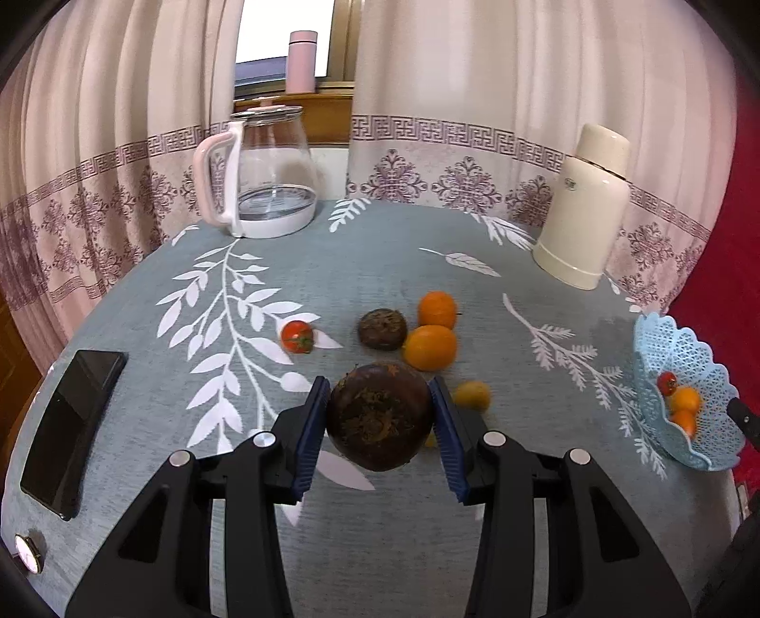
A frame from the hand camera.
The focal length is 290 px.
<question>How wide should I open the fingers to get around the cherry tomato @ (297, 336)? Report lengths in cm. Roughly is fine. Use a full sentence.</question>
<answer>The cherry tomato @ (297, 336) has a width of 3 cm.</answer>
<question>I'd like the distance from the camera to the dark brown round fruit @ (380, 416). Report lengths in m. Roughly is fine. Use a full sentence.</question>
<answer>Relative to the camera, the dark brown round fruit @ (380, 416) sits at a depth of 0.10 m.</answer>
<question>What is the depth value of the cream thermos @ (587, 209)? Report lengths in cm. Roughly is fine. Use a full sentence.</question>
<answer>The camera sees the cream thermos @ (587, 209) at a depth of 31 cm.</answer>
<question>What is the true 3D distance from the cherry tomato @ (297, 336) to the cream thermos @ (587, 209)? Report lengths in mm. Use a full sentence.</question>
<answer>From the cherry tomato @ (297, 336) to the cream thermos @ (587, 209) it is 398 mm.</answer>
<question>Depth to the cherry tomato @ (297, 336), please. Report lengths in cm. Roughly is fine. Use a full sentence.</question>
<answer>The cherry tomato @ (297, 336) appears at a camera distance of 22 cm.</answer>
